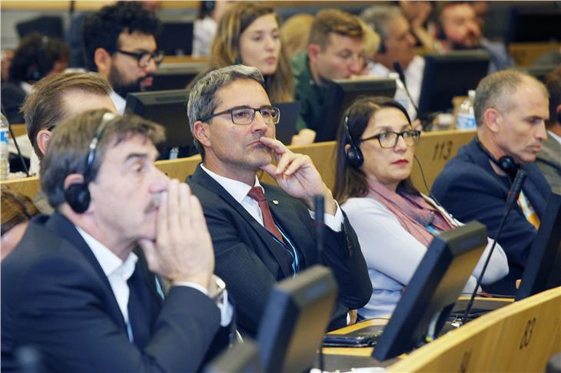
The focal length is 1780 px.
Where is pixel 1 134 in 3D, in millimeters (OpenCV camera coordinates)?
(-951, -177, 6078)

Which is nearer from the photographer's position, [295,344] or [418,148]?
[295,344]

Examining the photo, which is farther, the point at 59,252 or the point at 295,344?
the point at 59,252

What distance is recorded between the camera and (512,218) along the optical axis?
653 cm

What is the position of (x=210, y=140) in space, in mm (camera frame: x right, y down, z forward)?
(-205, -135, 5246)

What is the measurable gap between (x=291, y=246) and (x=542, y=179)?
215cm

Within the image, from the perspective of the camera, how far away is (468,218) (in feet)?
21.9

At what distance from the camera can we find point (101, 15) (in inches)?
322

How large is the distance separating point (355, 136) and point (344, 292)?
1019 millimetres

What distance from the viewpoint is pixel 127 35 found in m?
8.14

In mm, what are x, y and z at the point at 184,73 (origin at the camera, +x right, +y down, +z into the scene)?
(-446, -529, 8305)

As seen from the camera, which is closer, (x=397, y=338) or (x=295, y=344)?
(x=295, y=344)

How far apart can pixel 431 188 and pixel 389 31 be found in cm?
450

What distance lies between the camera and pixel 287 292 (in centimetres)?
263

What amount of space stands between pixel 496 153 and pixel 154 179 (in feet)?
11.9

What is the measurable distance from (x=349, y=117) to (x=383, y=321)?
1326 mm

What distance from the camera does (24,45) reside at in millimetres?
10102

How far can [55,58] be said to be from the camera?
1018 centimetres

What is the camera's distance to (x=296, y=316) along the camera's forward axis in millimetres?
2684

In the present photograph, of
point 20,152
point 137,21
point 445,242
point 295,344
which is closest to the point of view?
point 295,344

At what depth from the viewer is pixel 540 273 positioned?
181 inches

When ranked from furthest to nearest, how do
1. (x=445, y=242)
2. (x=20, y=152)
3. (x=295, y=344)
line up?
(x=20, y=152)
(x=445, y=242)
(x=295, y=344)

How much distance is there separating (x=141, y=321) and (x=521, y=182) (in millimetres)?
1223
